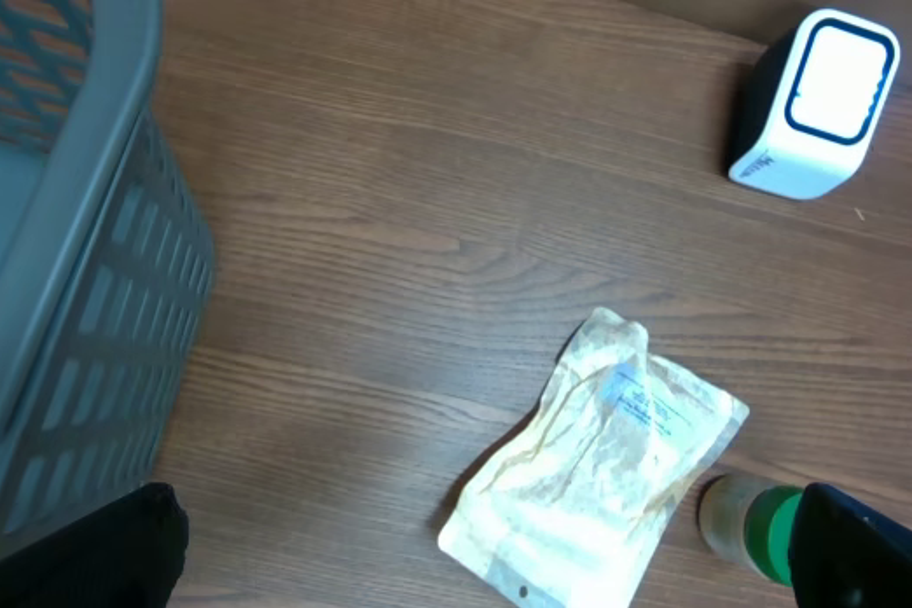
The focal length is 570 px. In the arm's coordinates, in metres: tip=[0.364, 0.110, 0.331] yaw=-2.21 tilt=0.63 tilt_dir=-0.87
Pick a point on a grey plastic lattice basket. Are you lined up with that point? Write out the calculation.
Grey plastic lattice basket: pixel (58, 252)
Going straight down, the gripper lands at: (385, 431)
Offset right in the image ~ -0.105 m
Offset up in the image ~ 0.060 m
Image right, in the arm's axes = (cos(yaw), sin(yaw)) = (cos(-2.21), sin(-2.21)) = (-0.597, -0.803)
Image up, in the arm's axes = (-sin(yaw), cos(yaw)) = (0.803, -0.597)
Move = offset right * image right + offset up * image up = -0.105 * (-0.597, -0.803) + 0.060 * (0.803, -0.597) = (0.111, 0.048) m
Goal = tip + move = (0.364, 0.110) + (0.111, 0.048) = (0.475, 0.158) m
Length of the move = sqrt(0.111**2 + 0.048**2) = 0.121 m
Lined up (within 0.02 m)? 0.121 >= 0.02, so no
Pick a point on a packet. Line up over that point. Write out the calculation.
Packet: pixel (566, 507)
Going straight down, the gripper lands at: (385, 431)
Offset right in the image ~ 0.132 m
Offset up in the image ~ -0.053 m
Image right, in the arm's axes = (cos(yaw), sin(yaw)) = (cos(-2.21), sin(-2.21)) = (-0.597, -0.803)
Image up, in the arm's axes = (-sin(yaw), cos(yaw)) = (0.803, -0.597)
Move = offset right * image right + offset up * image up = 0.132 * (-0.597, -0.803) + (-0.053) * (0.803, -0.597) = (-0.121, -0.074) m
Goal = tip + move = (0.364, 0.110) + (-0.121, -0.074) = (0.243, 0.036) m
Length of the move = sqrt((-0.121)**2 + (-0.074)**2) = 0.142 m
Lined up already (within 0.02 m)? 0.142 >= 0.02, so no
